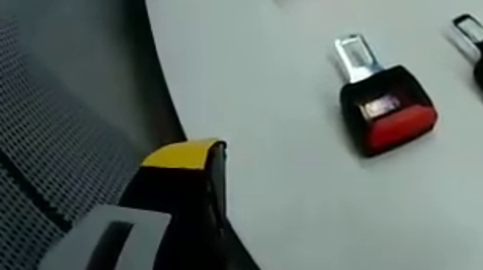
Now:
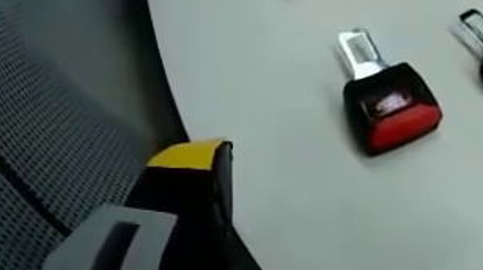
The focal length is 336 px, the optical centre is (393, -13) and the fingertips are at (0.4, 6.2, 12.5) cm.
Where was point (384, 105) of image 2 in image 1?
[379, 106]
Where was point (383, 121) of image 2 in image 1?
[379, 122]
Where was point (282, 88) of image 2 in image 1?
[280, 93]
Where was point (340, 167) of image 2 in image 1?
[338, 169]
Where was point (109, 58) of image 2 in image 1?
[109, 65]
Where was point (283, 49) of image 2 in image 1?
[281, 55]
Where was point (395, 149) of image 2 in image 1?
[392, 150]
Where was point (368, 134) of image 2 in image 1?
[366, 135]
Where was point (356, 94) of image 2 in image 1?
[352, 96]
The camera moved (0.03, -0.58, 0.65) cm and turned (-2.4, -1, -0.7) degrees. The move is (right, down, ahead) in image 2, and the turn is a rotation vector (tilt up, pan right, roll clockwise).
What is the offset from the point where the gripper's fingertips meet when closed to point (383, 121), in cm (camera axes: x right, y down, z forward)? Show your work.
Same point in image 1: (379, 122)
Lens distortion: small
Without the rotation = (379, 122) rotated by (2.4, 1, 0.7) degrees = (384, 106)
Disparity in y = 106 - 121 = -15 px
Pixels from centre = 106 - (-13) = 119 px
Depth = (focal length * move down - pixels from centre * move ahead) / disparity = (336 * (-0.58) - 119 * 0.65) / (-15) = (-194.88 - 77.35) / (-15) = -272.23 / (-15) = 18.1 cm
Right of the camera: about -0.6 cm
Down from the camera: about 7.7 cm
Offset = (right, down, depth) - fingertips = (-0.6, 7.7, 18.1) - (0.4, 6.2, 12.5) = (-1.0, 1.5, 5.6) cm
Would closing now pinch that exact spot? no
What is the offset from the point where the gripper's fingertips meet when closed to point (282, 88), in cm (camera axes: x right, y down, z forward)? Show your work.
Same point in image 1: (280, 93)
Lens distortion: noticeable, but triangulation still works here
Without the rotation = (280, 93) rotated by (2.4, 1, 0.7) degrees = (287, 76)
Disparity in y = 76 - 88 = -12 px
Pixels from centre = 76 - (-13) = 89 px
Depth = (focal length * move down - pixels from centre * move ahead) / disparity = (336 * (-0.58) - 89 * 0.65) / (-12) = (-194.88 - 57.85) / (-12) = -252.73 / (-12) = 21.1 cm
Right of the camera: about -7.5 cm
Down from the camera: about 6.9 cm
Offset = (right, down, depth) - fingertips = (-7.5, 6.9, 21.1) - (0.4, 6.2, 12.5) = (-7.9, 0.7, 8.6) cm
Would closing now pinch that exact spot? no
